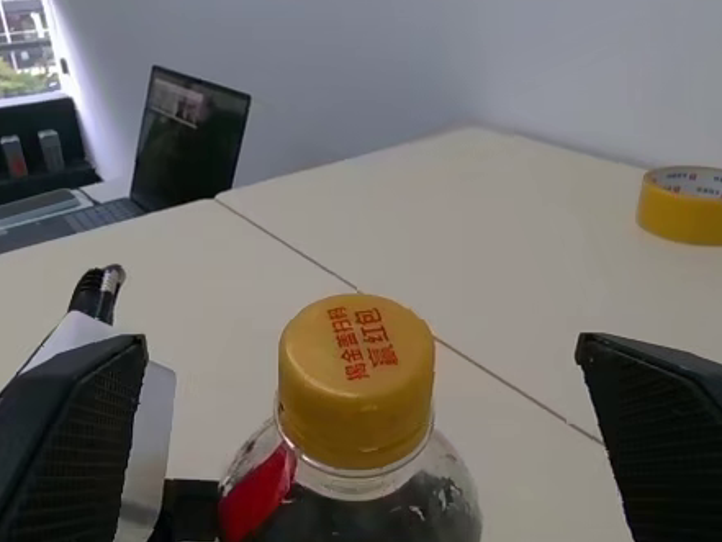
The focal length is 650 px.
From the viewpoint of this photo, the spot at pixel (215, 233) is 575mm away.
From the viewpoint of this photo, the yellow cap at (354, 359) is 109mm away.
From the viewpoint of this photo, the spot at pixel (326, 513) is 122mm away.
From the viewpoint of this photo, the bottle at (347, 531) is 123mm away.
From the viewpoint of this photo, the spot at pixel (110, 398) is 84mm away.
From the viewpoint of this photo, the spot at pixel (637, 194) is 619mm away.
